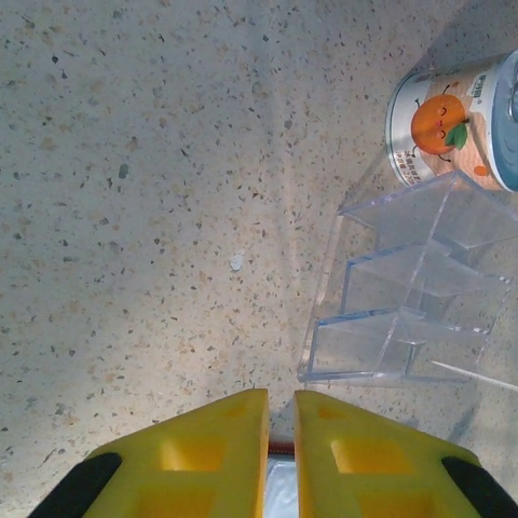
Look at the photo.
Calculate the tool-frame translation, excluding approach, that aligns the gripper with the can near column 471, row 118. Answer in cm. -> right 9.5 / up 4.0
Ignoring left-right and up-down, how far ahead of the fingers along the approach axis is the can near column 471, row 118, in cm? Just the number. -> 15.5
